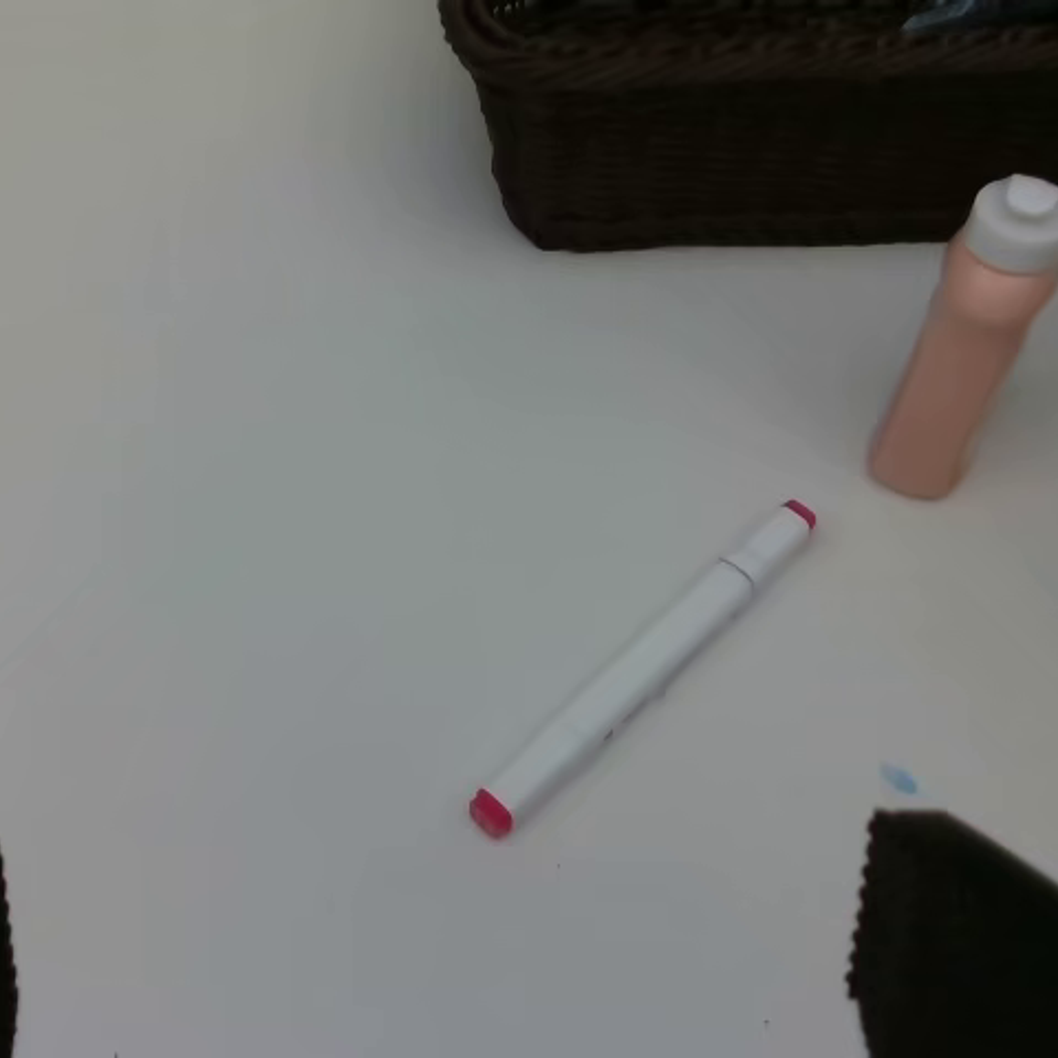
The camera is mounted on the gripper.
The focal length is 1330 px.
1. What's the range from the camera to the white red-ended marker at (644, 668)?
38.3 centimetres or so.
